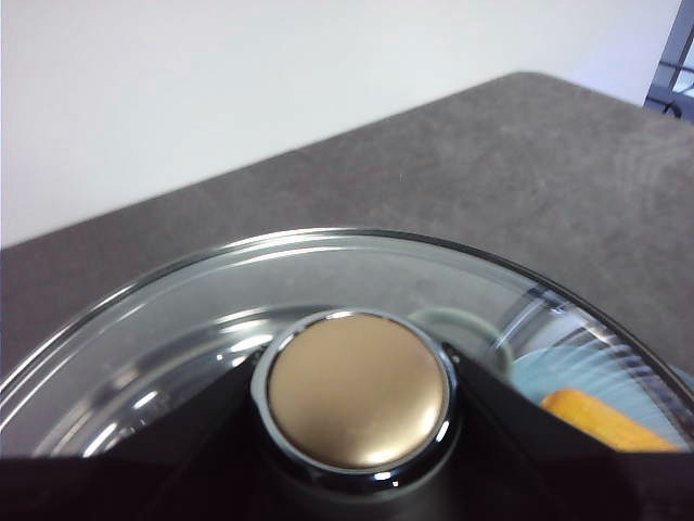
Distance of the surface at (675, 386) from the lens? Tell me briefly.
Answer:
Looks like 0.156m.
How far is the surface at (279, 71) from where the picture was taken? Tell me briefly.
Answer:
Close to 0.640m.
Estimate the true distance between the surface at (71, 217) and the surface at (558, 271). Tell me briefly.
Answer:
About 0.550m.
